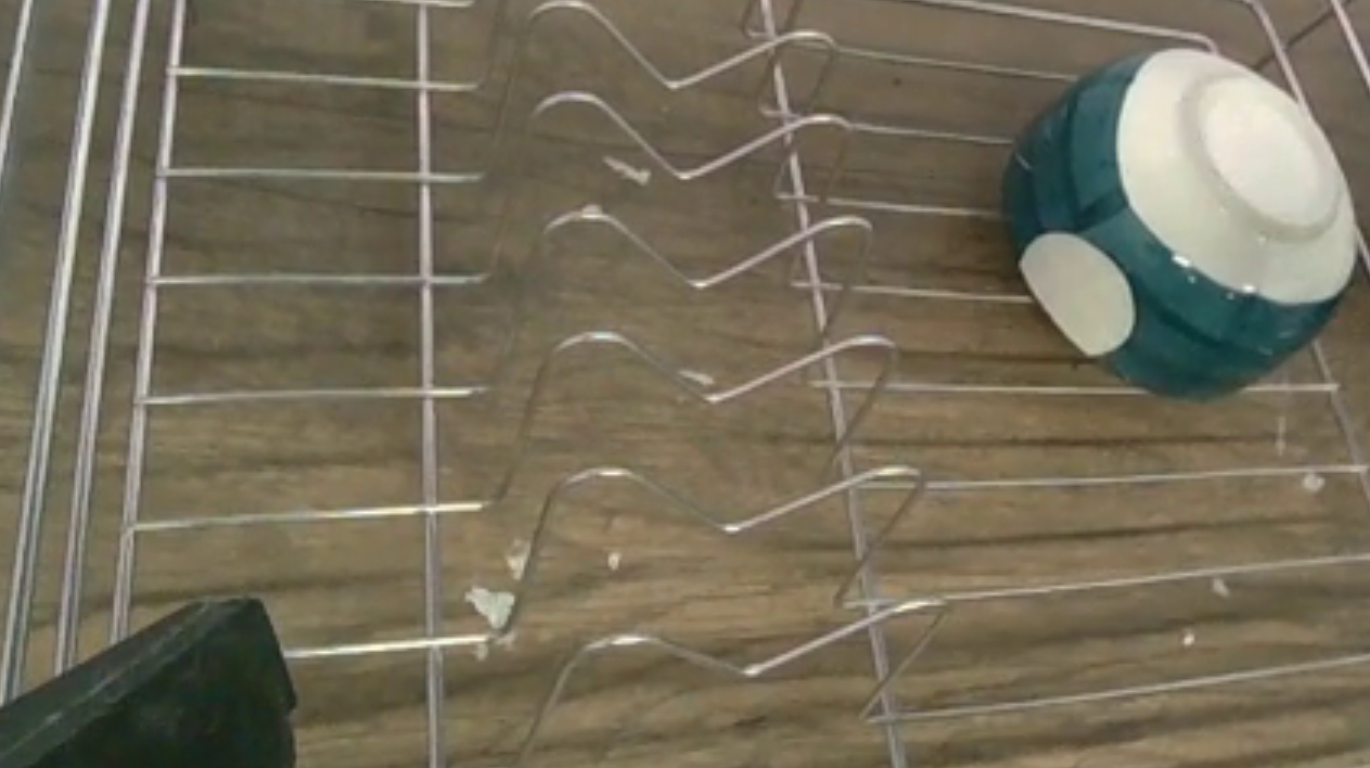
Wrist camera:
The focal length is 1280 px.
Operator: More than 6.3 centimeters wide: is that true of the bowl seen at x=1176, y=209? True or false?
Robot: true
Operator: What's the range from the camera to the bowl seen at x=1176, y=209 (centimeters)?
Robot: roughly 37.2 centimeters
